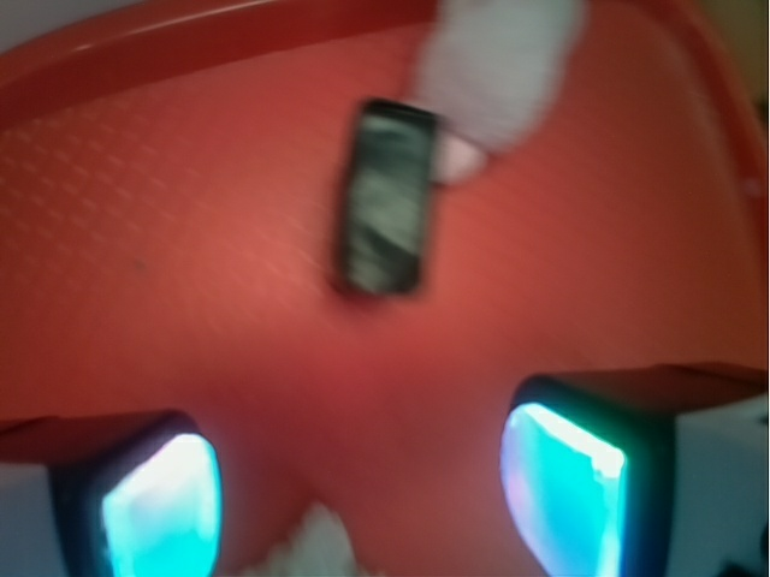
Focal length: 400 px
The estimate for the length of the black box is 4.6 cm.
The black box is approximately 2.0 cm in width.
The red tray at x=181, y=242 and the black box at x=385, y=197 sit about 6.9 cm from each other.
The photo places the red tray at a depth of 12.1 cm.
